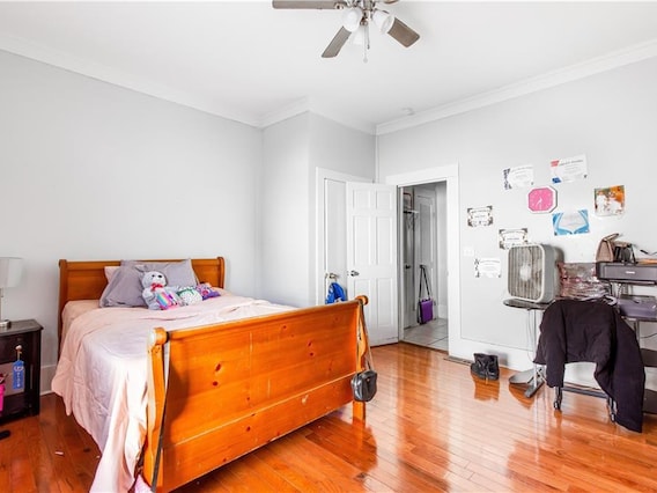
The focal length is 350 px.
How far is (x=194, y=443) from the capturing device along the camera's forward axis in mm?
1693

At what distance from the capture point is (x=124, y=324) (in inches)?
92.6

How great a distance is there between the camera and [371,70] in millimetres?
3314

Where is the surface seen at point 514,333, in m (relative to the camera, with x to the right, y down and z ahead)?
(1.89, 0.89, 3.51)

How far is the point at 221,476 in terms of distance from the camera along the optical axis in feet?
6.31

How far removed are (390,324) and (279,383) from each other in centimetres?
262

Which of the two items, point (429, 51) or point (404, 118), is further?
point (404, 118)

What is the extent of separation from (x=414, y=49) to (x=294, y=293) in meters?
2.73

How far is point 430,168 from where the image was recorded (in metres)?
4.20

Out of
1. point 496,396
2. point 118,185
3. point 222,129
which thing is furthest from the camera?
point 222,129

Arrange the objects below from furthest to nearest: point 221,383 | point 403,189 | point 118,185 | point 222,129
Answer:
point 403,189 → point 222,129 → point 118,185 → point 221,383

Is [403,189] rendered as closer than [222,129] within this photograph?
No

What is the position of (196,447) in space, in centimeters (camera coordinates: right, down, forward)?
(-62, 95, 170)

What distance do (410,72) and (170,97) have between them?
2475 mm

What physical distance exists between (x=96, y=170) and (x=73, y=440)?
2255 mm

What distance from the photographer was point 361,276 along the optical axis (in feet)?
14.1

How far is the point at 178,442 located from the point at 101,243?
2.43 metres

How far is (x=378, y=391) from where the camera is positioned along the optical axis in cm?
302

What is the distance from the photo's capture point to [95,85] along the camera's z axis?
3354mm

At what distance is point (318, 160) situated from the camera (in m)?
4.08

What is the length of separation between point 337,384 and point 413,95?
10.0ft

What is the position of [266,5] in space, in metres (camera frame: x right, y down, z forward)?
(-0.42, -1.67, 2.46)
